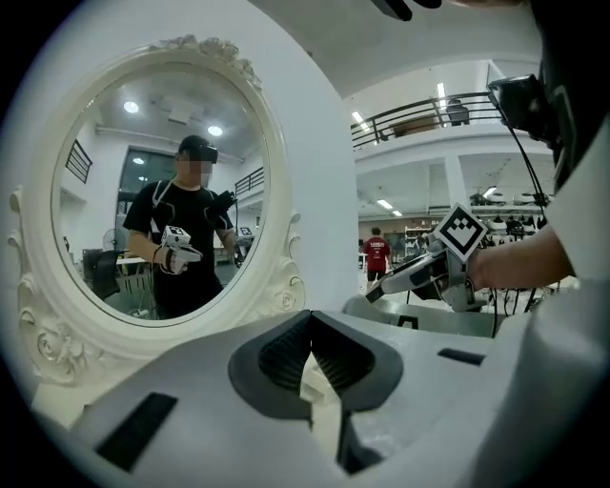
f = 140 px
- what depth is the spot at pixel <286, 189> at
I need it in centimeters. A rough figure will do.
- Approximately 35 cm
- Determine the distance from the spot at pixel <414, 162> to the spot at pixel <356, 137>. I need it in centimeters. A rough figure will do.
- Approximately 141 cm
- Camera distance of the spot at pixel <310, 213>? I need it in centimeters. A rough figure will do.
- Approximately 46 cm
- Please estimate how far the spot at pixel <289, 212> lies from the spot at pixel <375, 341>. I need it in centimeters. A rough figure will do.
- Approximately 33 cm
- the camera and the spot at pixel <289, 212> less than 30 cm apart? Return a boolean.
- False
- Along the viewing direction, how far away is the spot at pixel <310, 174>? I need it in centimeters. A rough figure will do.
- Approximately 46 cm
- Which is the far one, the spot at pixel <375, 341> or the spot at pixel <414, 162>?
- The spot at pixel <414, 162>
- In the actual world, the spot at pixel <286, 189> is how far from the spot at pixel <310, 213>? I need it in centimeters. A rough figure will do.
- Approximately 13 cm
